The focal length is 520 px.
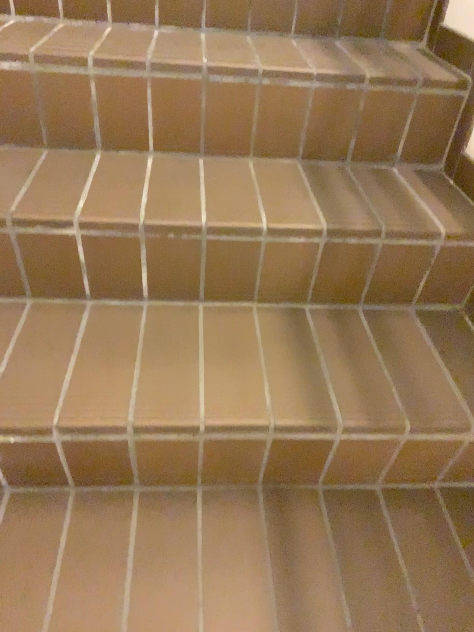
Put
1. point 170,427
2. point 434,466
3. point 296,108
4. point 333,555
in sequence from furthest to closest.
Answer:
1. point 296,108
2. point 434,466
3. point 333,555
4. point 170,427

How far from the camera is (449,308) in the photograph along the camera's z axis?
103cm

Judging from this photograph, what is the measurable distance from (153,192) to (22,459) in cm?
50

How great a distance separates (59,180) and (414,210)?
26.5 inches

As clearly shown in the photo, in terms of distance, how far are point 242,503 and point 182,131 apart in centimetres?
72

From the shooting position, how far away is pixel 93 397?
0.80 metres

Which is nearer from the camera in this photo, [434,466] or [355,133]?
[434,466]

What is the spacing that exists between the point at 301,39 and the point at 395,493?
3.38 feet

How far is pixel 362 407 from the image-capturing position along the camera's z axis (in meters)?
0.82

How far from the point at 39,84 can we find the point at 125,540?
828 mm

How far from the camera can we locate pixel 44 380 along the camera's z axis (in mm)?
819

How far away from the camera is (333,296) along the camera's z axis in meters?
1.02

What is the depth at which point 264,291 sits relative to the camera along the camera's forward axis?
100 centimetres

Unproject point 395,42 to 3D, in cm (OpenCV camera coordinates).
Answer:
(37, -63, 123)

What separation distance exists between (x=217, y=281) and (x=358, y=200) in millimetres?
318

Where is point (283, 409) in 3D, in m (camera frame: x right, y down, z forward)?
(0.07, 0.15, 0.80)

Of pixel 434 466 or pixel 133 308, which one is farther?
pixel 133 308

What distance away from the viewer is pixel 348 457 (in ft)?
2.79

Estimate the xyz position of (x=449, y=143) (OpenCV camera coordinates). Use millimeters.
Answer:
(443, -345, 1088)

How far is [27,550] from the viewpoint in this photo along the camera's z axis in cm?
79

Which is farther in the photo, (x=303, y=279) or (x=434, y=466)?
(x=303, y=279)

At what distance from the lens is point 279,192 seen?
1005 mm

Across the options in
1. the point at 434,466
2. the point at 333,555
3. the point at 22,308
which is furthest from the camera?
the point at 22,308
